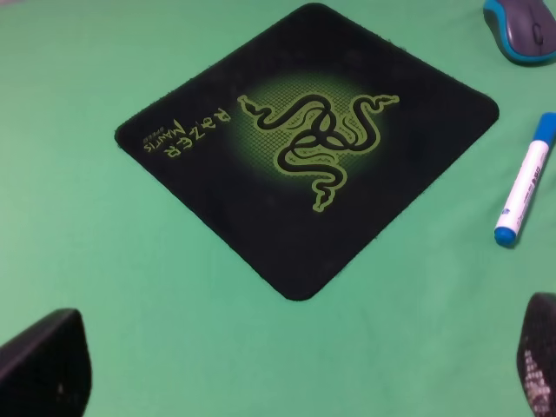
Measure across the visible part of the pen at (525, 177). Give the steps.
Real size ~ 1.8 cm
Edges: (517, 174), (538, 183)
Size in the image = sqrt((538 - 517)**2 + (183 - 174)**2) = 23 px
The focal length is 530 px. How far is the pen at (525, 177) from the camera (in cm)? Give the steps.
Depth = focal length * real size / size in the image = 530 * 1.8 / 23 = 41.5 cm
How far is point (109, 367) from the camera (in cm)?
36.5
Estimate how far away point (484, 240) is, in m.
0.413
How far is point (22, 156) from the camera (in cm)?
47.0
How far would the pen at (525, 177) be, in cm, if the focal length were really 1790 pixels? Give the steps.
Depth = focal length * real size / size in the image = 1790 * 1.8 / 23 = 140.1 cm
